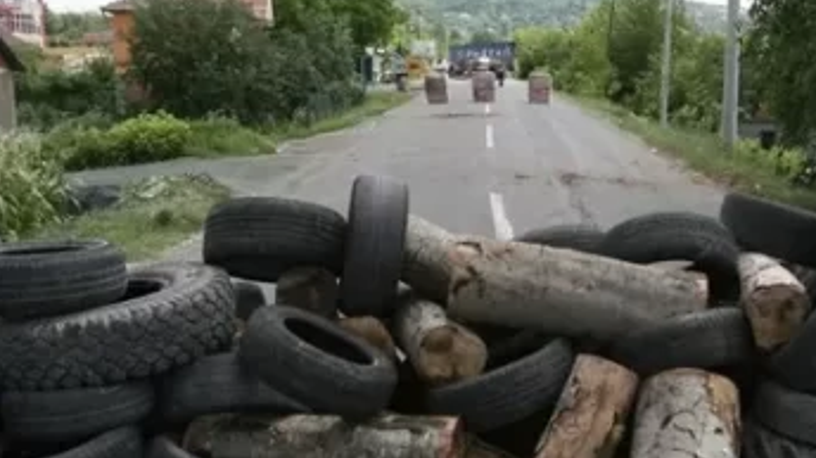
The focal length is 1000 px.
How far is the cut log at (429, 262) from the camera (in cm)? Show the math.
Opposite edges: (433, 222), (423, 294)
Physical span ≈ 32.5 cm
Span in the image = √((433 - 423)² + (294 - 222)²) = 73 px
Depth = focal length · physical span / span in the image = 1000 · 32.5 / 73 = 445.2 cm
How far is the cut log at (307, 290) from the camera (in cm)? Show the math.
Opposite edges: (275, 283), (338, 301)
Physical span ≈ 30.0 cm
Span in the image = √((338 - 275)² + (301 - 283)²) = 66 px
Depth = focal length · physical span / span in the image = 1000 · 30.0 / 66 = 454.5 cm
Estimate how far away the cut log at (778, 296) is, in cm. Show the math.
Opposite edges: (745, 252), (779, 348)
Physical span ≈ 39.4 cm
Span in the image = √((779 - 745)² + (348 - 252)²) = 102 px
Depth = focal length · physical span / span in the image = 1000 · 39.4 / 102 = 386.3 cm
